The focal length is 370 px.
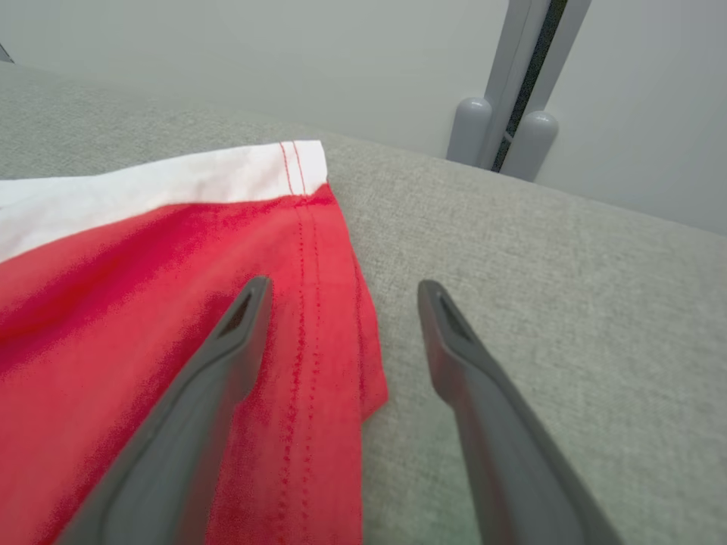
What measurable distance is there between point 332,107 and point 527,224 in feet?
1.21

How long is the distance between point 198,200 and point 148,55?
52.5 centimetres

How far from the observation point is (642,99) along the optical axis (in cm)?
35.1

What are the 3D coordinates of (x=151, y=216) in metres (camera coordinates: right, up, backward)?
(-0.085, 0.023, -0.145)

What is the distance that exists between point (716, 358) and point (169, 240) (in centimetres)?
21.9

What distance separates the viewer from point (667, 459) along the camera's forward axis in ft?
0.39

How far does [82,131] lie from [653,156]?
50.2 cm

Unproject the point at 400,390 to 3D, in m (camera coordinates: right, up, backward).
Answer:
(0.012, -0.039, -0.124)

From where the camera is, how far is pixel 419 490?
0.11 meters

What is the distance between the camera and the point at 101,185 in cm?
15.1

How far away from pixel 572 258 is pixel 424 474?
0.12 metres

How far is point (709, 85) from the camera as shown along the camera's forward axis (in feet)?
1.05

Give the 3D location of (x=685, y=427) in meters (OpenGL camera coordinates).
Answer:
(0.108, -0.052, -0.125)

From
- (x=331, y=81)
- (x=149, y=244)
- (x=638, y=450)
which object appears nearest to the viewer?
(x=638, y=450)

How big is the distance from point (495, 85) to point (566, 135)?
0.10m

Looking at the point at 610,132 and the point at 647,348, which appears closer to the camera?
the point at 647,348

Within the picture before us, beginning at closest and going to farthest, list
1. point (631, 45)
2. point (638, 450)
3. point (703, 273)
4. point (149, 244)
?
1. point (638, 450)
2. point (149, 244)
3. point (703, 273)
4. point (631, 45)

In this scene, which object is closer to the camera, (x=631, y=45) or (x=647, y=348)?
(x=647, y=348)

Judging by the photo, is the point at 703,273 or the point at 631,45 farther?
the point at 631,45

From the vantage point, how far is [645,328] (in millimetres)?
150

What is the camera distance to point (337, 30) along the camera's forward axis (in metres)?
0.40

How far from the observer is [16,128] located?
20.5cm

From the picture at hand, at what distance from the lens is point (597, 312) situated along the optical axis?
15.3cm
